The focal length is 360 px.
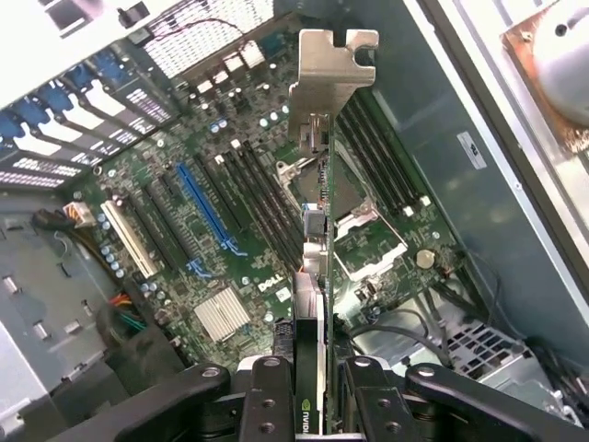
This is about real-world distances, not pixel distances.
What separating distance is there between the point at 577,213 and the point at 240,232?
381 mm

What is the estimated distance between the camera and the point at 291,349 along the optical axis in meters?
0.126

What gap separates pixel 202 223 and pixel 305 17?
227 mm

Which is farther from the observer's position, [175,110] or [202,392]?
[175,110]

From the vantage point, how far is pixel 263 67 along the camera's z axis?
0.367 meters

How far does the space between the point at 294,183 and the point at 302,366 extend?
0.262m

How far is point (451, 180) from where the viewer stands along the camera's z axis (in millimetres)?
324

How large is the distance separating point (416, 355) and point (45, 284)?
1.004 feet

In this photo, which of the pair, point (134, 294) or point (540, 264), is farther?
point (134, 294)

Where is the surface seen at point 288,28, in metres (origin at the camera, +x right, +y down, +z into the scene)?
(-0.005, -0.193, 0.352)

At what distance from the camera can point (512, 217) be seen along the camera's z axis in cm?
25.7

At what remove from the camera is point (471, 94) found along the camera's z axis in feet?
0.748

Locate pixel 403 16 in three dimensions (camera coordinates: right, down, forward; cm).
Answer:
(7.3, -13.8, 23.7)

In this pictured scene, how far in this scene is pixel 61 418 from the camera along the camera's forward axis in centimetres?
22.8

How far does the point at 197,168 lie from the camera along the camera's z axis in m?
0.370

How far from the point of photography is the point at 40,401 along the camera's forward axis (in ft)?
0.750

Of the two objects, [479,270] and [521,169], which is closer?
[521,169]
